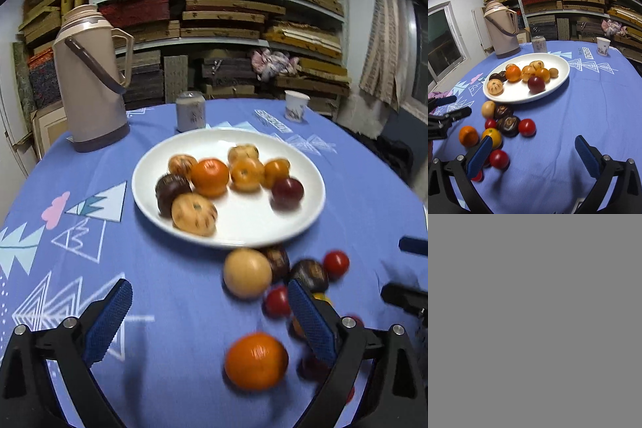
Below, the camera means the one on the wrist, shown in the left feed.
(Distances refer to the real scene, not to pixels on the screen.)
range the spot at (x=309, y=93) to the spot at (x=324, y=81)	19.4cm
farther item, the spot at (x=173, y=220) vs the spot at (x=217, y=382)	The spot at (x=173, y=220)
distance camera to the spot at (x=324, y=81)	116.2cm
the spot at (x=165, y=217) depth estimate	21.6cm
